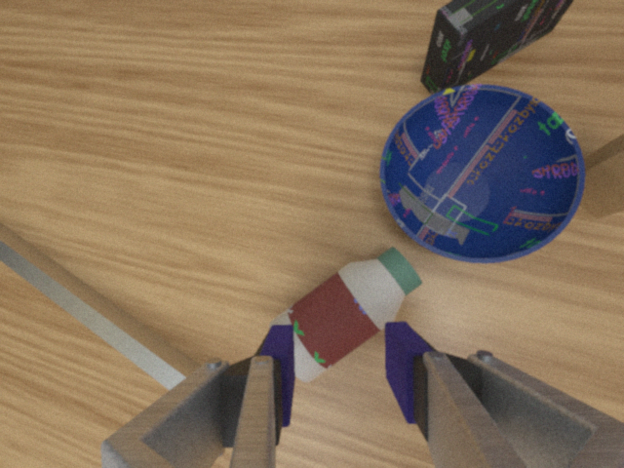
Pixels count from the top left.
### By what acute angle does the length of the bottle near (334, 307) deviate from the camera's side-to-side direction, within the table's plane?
36 deg

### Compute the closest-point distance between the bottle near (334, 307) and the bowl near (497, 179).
1 centimeter

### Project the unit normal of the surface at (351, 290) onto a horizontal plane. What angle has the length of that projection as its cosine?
71 deg

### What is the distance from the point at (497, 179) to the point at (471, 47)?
9 centimeters

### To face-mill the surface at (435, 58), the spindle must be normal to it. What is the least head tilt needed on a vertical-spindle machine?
90 deg

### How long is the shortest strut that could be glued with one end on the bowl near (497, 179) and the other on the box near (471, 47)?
2 centimeters

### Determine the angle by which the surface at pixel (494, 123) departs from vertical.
36 deg

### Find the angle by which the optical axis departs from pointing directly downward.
15 deg

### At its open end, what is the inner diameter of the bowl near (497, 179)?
10 centimeters

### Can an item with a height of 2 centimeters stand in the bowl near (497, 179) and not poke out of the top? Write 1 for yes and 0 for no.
1

